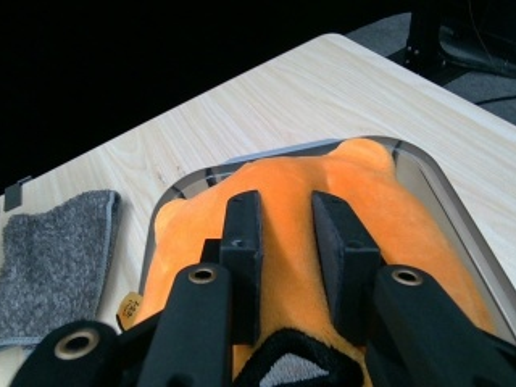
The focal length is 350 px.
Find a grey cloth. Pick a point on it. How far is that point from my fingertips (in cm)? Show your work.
Where the fingertips would meet: at (277, 213), depth ≈ 11.2 cm
Grey cloth: at (58, 241), depth ≈ 33.6 cm
Ahead = object depth - fingertip depth = 33.6 - 11.2 = 22.4 cm
Right of the fingertips ≈ -19.3 cm
Down from the fingertips ≈ 3.9 cm
Straight-line distance = √(ahead² + right² + down²) = √(22.4² + (-19.3)² + 3.9²) = 29.8 cm
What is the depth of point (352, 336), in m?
0.078
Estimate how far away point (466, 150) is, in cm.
35.1
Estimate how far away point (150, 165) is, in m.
0.435
